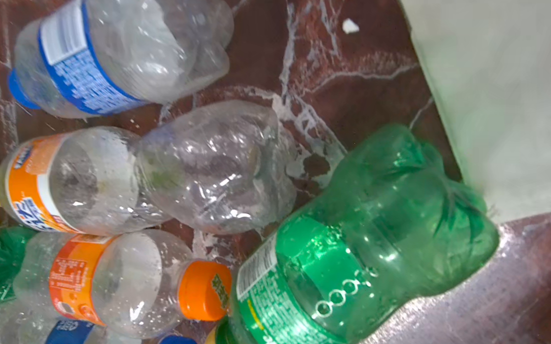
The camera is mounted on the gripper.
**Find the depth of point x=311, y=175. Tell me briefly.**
Maybe 184 millimetres.

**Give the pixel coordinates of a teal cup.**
I can't spot any teal cup.

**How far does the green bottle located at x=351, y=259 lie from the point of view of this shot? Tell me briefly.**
Roughly 125 millimetres.

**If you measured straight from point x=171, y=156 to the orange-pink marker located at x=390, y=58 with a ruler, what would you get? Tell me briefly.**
I can't find the orange-pink marker in this picture.

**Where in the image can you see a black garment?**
I can't tell, because I don't see any black garment.

